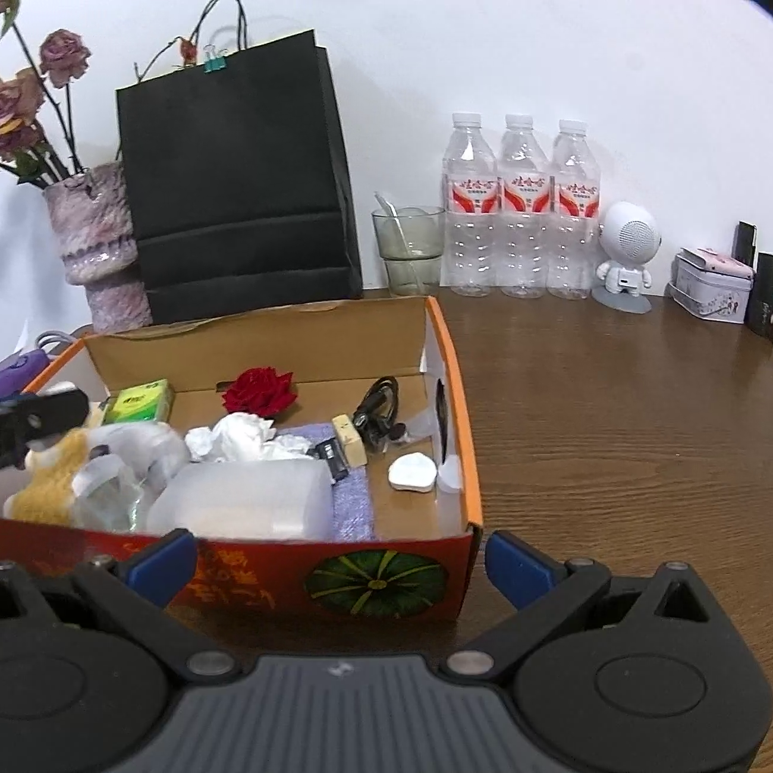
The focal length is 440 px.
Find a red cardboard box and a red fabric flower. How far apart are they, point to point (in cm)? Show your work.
Red cardboard box: at (335, 347), depth ≈ 35.5 cm
Red fabric flower: at (263, 393), depth ≈ 31.7 cm
Gap in the image plane ≈ 6.6 cm
Depth gap = 35.5 - 31.7 = 3.8 cm
Straight-line distance = √(gap in the image plane² + depth gap²) = √(6.6² + 3.8²) = 7.6 cm
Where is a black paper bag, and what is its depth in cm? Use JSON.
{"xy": [233, 157], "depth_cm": 39.3}
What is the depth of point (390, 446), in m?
0.296
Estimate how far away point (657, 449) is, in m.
0.262
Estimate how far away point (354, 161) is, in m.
0.477
